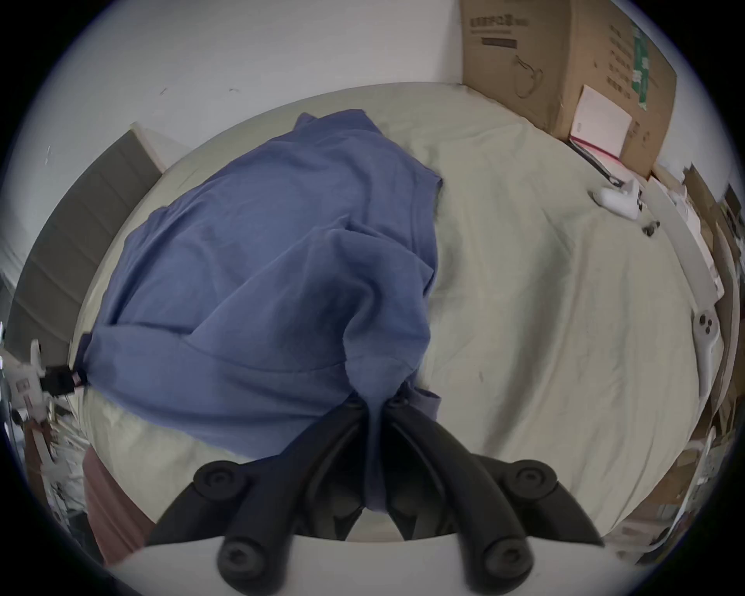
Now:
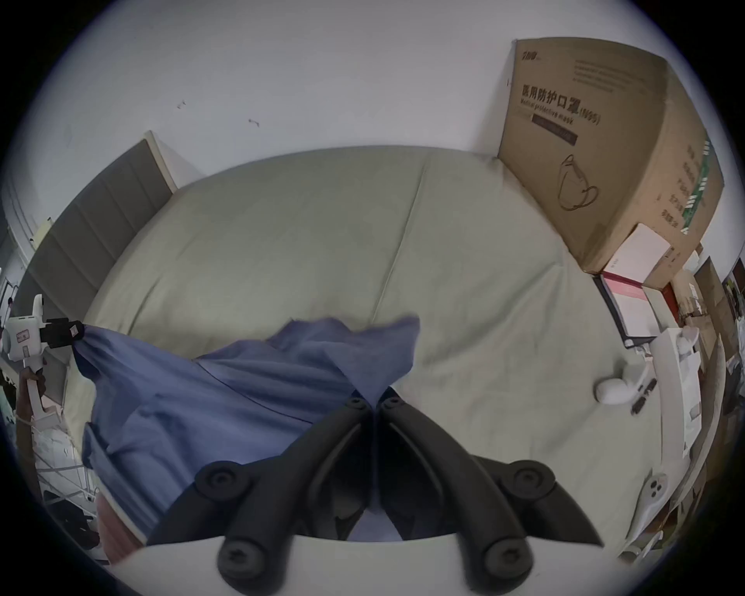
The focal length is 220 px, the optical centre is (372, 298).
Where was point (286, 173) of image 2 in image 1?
[270, 117]
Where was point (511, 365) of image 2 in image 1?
[491, 161]
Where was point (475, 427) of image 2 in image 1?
[471, 191]
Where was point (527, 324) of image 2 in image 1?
[499, 145]
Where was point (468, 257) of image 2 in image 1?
[434, 118]
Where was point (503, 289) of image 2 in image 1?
[469, 130]
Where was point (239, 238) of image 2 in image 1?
[234, 154]
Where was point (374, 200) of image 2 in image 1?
[349, 107]
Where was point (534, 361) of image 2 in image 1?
[514, 162]
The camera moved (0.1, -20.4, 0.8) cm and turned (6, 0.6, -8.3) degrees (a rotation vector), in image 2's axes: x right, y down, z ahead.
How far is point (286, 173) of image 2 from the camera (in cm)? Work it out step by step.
In image 1: (270, 117)
Lens distortion: too large to triangulate
Estimated depth ≈ 54.9 cm
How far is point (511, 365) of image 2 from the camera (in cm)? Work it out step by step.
In image 1: (491, 161)
Lens distortion: too large to triangulate
Estimated depth ≈ 22.1 cm
